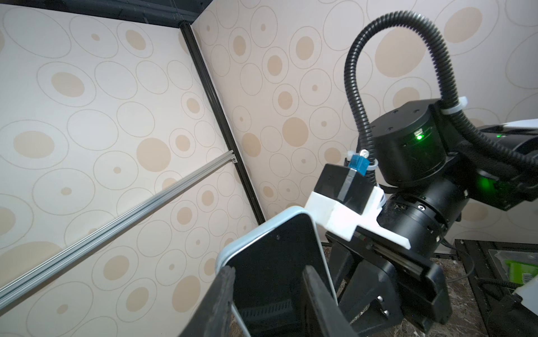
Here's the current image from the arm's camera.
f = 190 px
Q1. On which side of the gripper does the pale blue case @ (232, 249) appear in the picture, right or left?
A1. Left.

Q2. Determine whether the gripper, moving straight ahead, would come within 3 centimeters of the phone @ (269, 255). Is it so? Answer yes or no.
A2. Yes.

